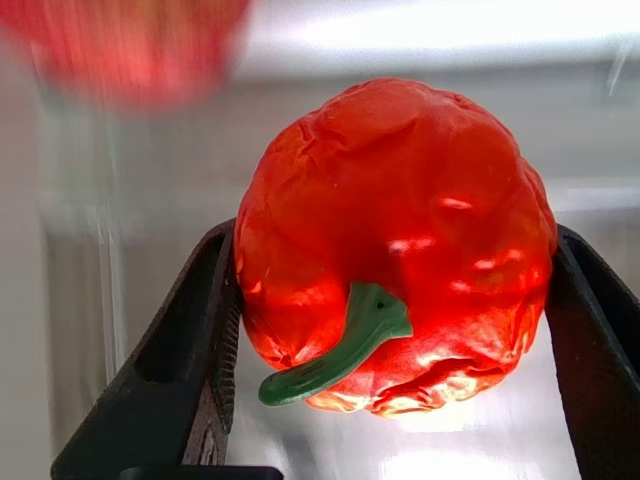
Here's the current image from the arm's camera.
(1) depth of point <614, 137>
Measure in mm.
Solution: Depth: 240mm.
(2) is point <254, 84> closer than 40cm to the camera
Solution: Yep.
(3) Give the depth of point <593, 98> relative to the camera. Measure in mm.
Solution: 238mm or so.
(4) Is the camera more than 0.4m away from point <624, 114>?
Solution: Nope.
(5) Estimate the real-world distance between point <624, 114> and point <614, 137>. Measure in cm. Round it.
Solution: Straight line: 1cm.
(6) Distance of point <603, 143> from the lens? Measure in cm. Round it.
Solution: 24cm or so.
